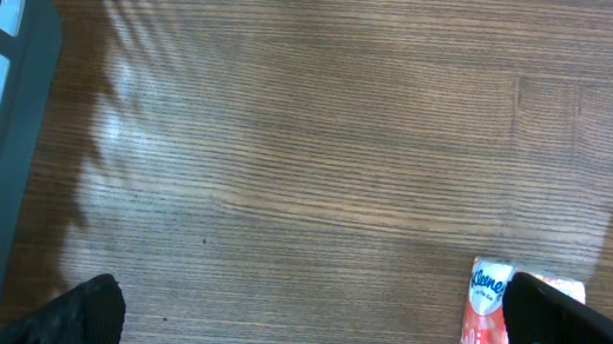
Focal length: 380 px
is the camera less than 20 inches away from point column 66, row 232 yes
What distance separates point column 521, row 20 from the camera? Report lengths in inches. 8.8 inches
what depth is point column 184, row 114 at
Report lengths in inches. 8.6 inches
